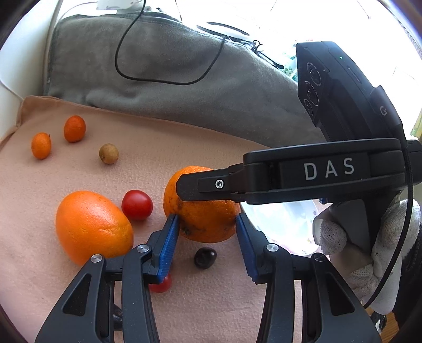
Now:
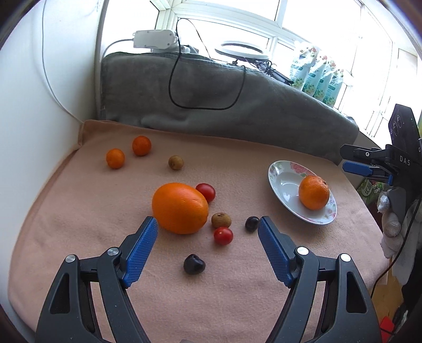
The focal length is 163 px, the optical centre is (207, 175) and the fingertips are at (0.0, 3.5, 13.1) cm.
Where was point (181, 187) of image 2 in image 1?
[88, 204]
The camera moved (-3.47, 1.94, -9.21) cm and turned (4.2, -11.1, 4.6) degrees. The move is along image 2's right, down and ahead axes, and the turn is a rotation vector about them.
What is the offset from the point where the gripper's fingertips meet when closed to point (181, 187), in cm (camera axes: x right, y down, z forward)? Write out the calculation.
Match in image 1: (88, 204)
Lens distortion: too large to triangulate
Depth ≈ 19.7 cm
Right of the camera = (x − centre x) × depth / focal length = (181 − 207) × 19.7 / 163 = -3.1 cm
Down from the camera = (y − centre y) × depth / focal length = (187 − 175) × 19.7 / 163 = 1.5 cm
From the fingertips = (right, down, depth) − fingertips = (-3.1, 1.5, 19.7) − (0.0, 3.5, 13.1) = (-3.1, -2.0, 6.6) cm
Between the fingers? no
